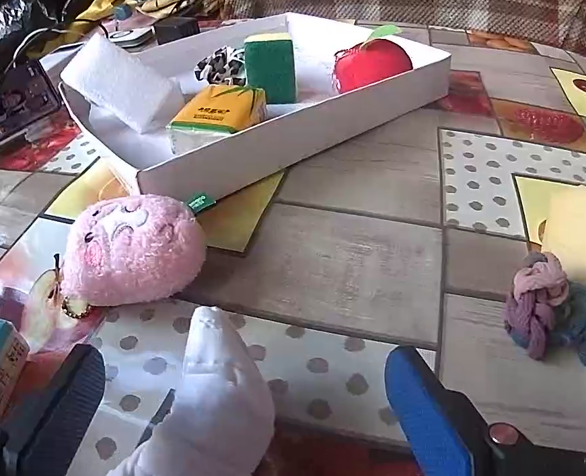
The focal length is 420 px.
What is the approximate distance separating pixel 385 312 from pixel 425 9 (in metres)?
0.63

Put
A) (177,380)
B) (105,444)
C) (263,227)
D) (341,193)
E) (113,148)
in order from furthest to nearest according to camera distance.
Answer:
(113,148) → (341,193) → (263,227) → (177,380) → (105,444)

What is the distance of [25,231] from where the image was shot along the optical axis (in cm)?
24.6

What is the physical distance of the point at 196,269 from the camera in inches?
7.53

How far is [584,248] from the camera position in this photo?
0.582 ft

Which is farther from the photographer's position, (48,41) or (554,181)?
(48,41)

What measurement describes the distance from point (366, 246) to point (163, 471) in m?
0.16

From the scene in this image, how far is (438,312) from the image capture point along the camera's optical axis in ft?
0.62

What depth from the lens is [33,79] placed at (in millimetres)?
363

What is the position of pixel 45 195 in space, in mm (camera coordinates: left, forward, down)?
(188, 277, -33)

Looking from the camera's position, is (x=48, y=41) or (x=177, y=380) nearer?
(x=177, y=380)

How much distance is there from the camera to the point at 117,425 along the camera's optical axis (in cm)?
15.0

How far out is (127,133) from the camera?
33.2cm

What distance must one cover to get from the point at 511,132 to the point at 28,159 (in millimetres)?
432

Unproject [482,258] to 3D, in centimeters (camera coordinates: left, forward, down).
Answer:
(-10.6, 21.5, 1.1)

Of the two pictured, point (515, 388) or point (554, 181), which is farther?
point (554, 181)

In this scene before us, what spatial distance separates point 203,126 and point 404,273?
0.540 feet

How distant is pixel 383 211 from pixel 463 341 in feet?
0.32

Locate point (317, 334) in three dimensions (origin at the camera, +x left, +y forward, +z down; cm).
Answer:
(-1.2, 18.5, 4.4)

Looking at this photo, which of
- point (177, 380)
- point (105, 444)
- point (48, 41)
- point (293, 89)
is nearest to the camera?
point (105, 444)

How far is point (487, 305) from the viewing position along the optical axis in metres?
0.19

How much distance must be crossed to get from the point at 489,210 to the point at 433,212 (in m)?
0.04

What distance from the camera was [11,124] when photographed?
0.35m
